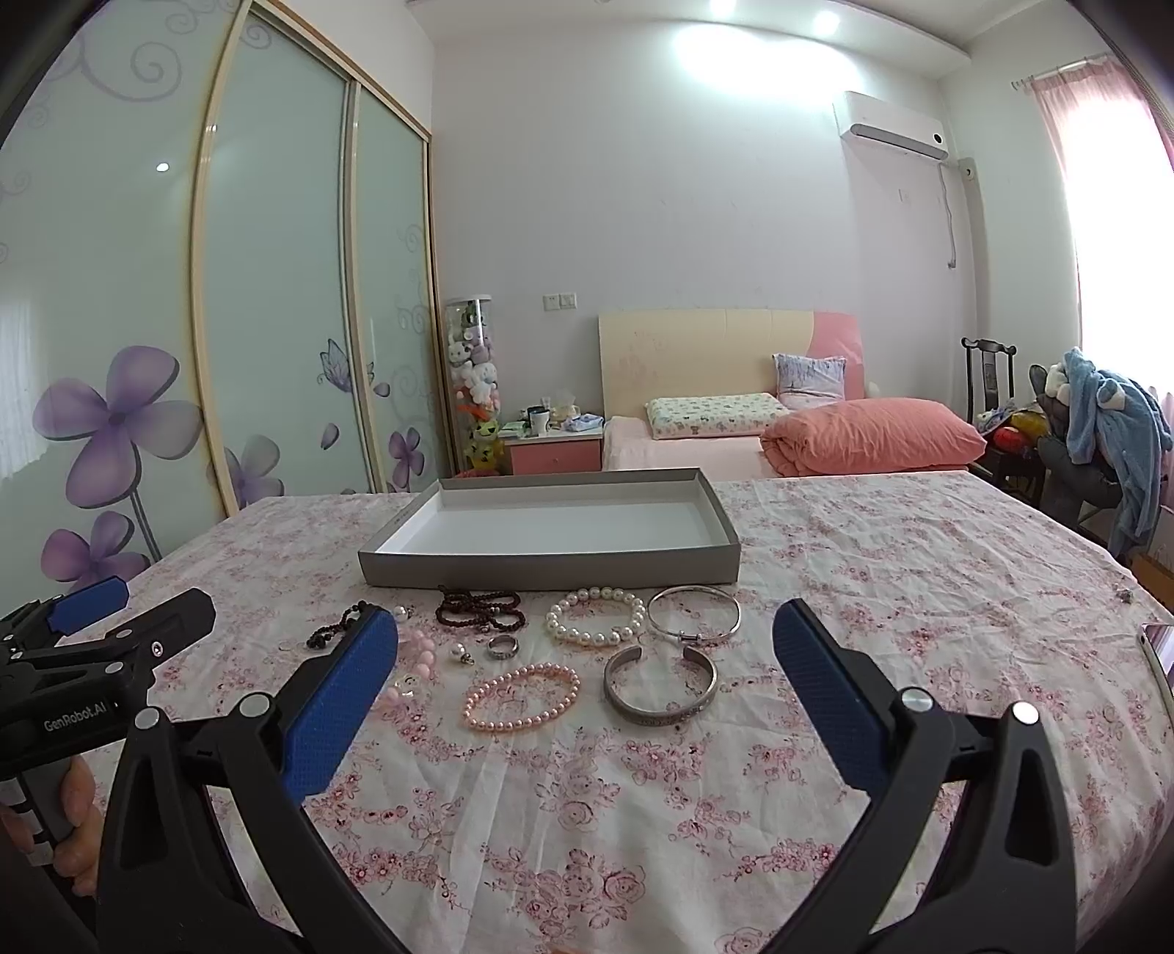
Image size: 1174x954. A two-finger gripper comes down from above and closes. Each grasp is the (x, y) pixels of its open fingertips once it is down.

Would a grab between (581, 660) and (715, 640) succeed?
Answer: No

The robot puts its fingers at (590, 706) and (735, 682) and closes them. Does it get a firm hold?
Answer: Yes

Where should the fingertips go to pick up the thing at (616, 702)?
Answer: [[627, 736], [679, 639]]

